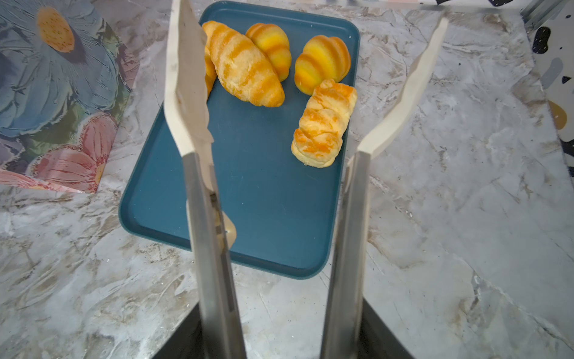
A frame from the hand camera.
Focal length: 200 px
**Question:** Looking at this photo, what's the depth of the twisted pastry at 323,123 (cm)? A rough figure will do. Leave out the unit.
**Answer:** 24

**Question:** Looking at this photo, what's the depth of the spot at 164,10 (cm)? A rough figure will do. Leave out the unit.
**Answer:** 36

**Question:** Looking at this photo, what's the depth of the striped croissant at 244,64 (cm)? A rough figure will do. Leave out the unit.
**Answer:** 25

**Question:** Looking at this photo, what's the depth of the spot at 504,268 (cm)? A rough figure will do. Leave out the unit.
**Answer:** 25

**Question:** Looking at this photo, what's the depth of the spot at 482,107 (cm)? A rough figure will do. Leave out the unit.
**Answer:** 31

